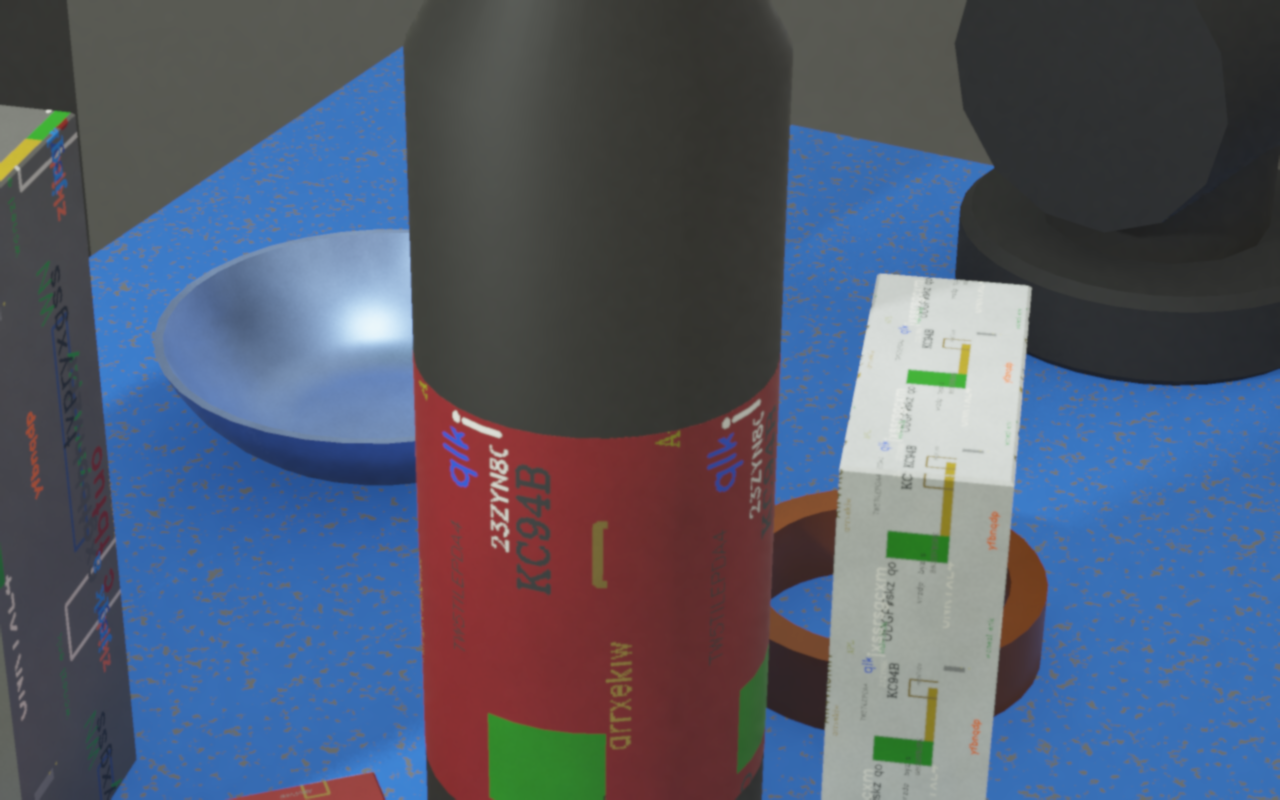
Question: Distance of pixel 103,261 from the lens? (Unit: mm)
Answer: 1046 mm

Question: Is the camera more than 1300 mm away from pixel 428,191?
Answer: nope

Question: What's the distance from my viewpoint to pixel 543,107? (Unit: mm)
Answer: 591 mm

